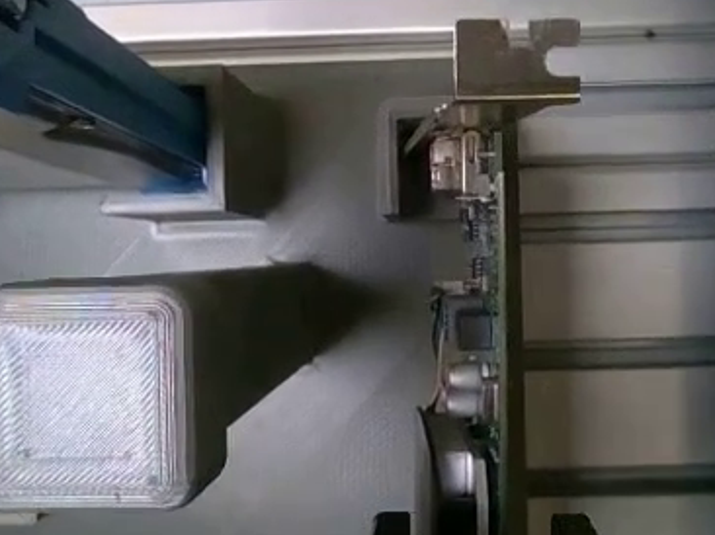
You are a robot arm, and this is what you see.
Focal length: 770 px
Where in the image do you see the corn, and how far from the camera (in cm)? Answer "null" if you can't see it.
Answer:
null
Check whether the distance from the camera to the spot at pixel 471,299 is below 30 centimetres.
Answer:
yes
Tell me if the gpu @ 487,319 is nearer to the camera than 11 centimetres. Answer "null" if you can't see it.
Answer:
no
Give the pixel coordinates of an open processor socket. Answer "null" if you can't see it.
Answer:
null
